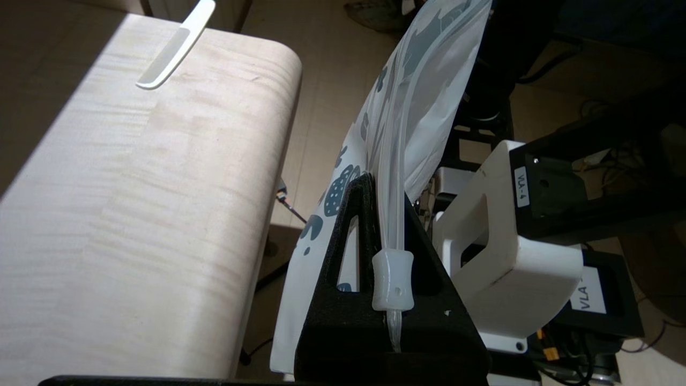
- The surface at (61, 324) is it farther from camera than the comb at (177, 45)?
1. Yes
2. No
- 2
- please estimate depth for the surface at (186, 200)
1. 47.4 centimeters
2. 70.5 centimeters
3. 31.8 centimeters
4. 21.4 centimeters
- 3
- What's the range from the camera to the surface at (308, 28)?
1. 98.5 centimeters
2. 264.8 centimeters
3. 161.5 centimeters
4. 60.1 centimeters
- 3
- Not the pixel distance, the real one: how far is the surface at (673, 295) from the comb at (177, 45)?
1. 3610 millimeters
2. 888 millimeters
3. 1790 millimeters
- 3
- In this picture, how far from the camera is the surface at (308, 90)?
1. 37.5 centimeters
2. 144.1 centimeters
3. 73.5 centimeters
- 2
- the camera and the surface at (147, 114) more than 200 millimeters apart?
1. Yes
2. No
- 1
